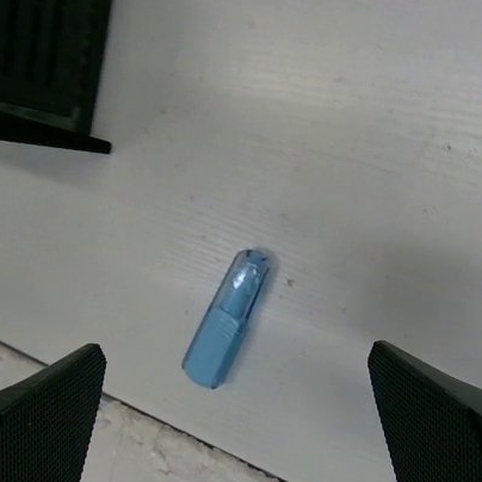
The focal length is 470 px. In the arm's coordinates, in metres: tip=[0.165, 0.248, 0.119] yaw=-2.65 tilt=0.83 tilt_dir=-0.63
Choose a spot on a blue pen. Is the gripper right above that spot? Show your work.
Blue pen: at (209, 359)
Going straight down, the gripper lands at: (327, 294)
Error right in the picture ~ -0.064 m
Error up in the picture ~ -0.039 m
Picture right, in the arm's axes = (cos(yaw), sin(yaw)) = (cos(-2.65), sin(-2.65)) = (-0.882, -0.472)
Picture up, in the arm's axes = (-sin(yaw), cos(yaw)) = (0.472, -0.882)
Move = error right * picture right + error up * picture up = -0.064 * (-0.882, -0.472) + (-0.039) * (0.472, -0.882) = (0.038, 0.065) m
New position = tip + move = (0.165, 0.248) + (0.038, 0.065) = (0.203, 0.313) m
Length of the move = sqrt(0.038**2 + 0.065**2) = 0.075 m
Lined up (within 0.02 m)? 0.075 >= 0.02, so no
